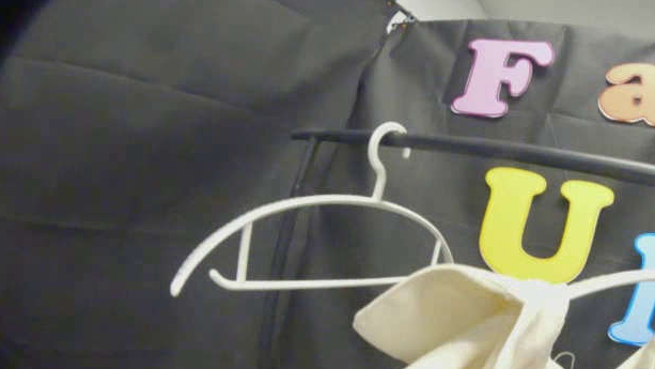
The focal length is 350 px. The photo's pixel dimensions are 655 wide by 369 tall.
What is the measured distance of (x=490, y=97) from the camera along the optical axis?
0.942 metres

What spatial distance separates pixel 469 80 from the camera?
3.330 feet

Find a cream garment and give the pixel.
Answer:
(468, 328)

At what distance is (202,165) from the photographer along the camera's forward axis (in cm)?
92.7

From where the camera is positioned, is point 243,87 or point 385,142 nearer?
point 385,142

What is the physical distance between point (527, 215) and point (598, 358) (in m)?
0.459

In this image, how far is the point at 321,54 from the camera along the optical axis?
3.735ft

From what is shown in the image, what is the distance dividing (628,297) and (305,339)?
95.3 centimetres

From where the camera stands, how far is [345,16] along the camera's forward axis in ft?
3.877

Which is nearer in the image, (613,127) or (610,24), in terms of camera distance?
(613,127)

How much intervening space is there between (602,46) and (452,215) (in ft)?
2.616

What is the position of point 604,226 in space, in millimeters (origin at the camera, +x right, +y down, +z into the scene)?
(632, 98, 592)

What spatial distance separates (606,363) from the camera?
18.55 inches

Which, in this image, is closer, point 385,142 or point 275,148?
point 385,142

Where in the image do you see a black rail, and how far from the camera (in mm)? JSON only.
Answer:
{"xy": [596, 168], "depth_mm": 206}

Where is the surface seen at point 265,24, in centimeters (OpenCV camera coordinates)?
(-25.5, -57.5, 99.0)

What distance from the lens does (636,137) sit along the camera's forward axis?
1.969ft

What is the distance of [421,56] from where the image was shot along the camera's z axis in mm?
1178

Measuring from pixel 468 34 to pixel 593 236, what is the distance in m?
0.940
